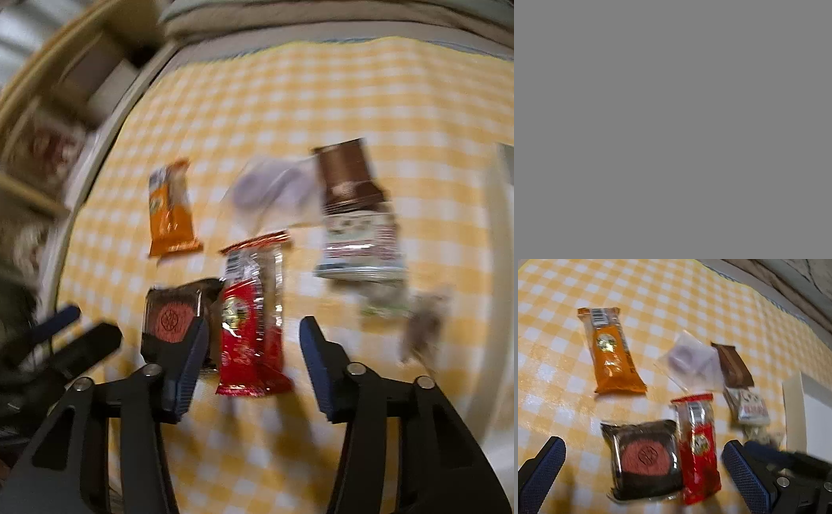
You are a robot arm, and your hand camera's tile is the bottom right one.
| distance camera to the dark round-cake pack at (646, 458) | 6.8 in |
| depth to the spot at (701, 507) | 8.0 in |
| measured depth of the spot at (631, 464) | 6.5 in |
